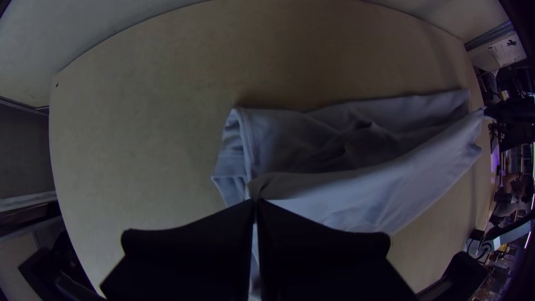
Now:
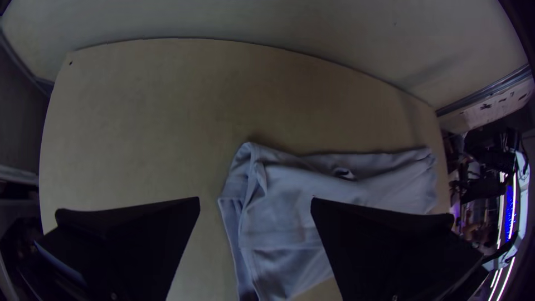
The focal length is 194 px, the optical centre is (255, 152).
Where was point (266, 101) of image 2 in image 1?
[255, 54]
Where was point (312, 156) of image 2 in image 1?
[324, 109]
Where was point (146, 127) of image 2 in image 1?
[131, 119]
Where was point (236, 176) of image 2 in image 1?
[228, 149]
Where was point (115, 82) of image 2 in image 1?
[97, 85]
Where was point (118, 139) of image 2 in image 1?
[109, 138]
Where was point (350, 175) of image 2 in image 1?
[375, 127]
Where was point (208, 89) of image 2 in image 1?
[185, 60]
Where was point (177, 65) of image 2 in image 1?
[150, 46]
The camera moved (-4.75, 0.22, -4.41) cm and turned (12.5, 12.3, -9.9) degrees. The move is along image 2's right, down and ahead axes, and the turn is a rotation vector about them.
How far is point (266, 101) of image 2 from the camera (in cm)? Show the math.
In image 1: (255, 54)
Lens distortion: too large to triangulate
Depth by eye ~ 27.3 cm
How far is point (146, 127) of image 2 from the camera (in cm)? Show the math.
In image 1: (131, 119)
Lens distortion: too large to triangulate
Depth by eye ~ 21.1 cm
